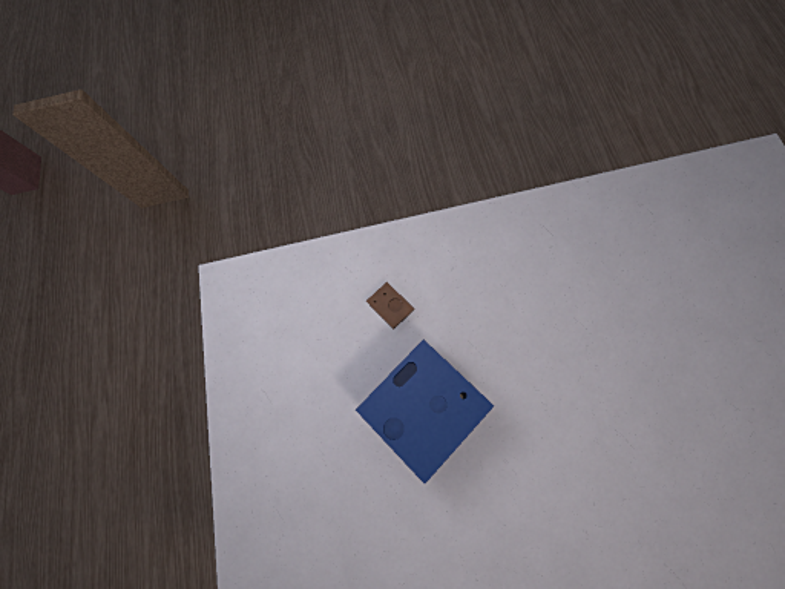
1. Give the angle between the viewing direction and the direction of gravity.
Around 18 deg
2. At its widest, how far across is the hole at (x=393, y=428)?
Around 30 mm
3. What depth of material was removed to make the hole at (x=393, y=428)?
Around 9 mm
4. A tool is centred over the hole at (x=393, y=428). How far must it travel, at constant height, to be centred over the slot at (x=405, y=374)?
Around 78 mm
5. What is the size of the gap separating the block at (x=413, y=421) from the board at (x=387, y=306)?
Around 55 mm
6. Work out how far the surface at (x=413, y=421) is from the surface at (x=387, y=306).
Around 200 mm
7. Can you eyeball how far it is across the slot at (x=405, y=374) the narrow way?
Around 19 mm
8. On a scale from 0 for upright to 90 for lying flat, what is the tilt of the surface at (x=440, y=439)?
Around 90 deg
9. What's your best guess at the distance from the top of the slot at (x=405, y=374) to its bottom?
Around 20 mm
